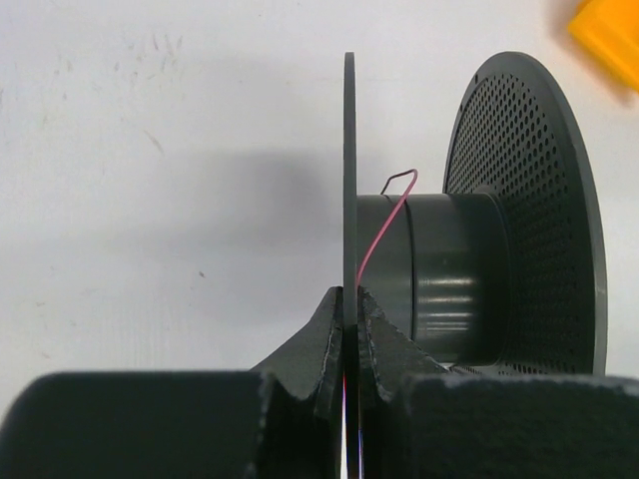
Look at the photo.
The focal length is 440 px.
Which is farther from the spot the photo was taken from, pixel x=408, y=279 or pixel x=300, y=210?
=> Pixel x=300, y=210.
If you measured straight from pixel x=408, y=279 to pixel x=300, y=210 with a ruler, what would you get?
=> About 23.6 centimetres.
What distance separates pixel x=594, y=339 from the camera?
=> About 11.5 centimetres.
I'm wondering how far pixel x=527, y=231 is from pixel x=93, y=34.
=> About 40.4 centimetres.
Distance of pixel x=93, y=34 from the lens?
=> About 39.5 centimetres.
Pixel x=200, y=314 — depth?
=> About 37.3 centimetres.
